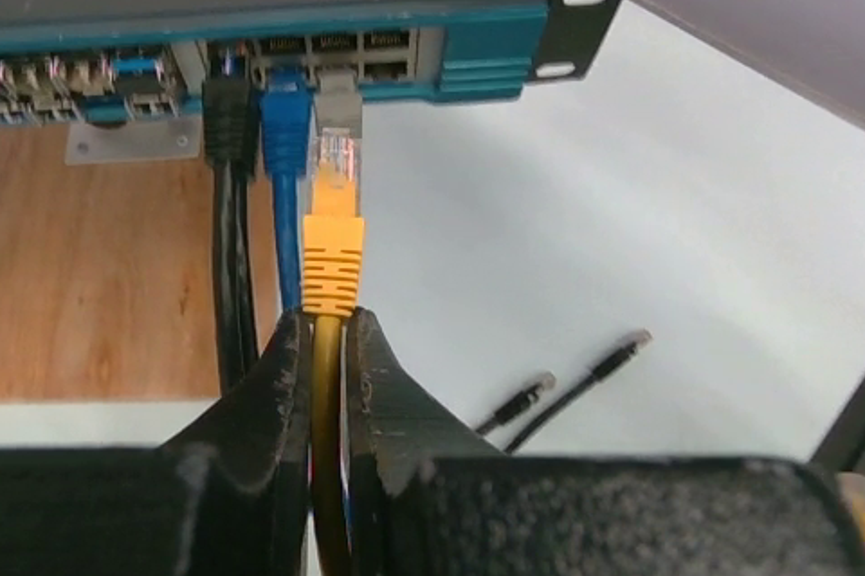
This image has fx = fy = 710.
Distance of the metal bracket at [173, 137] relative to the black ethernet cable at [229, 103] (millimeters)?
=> about 343 millimetres
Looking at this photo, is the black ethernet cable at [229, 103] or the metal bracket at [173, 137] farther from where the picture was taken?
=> the metal bracket
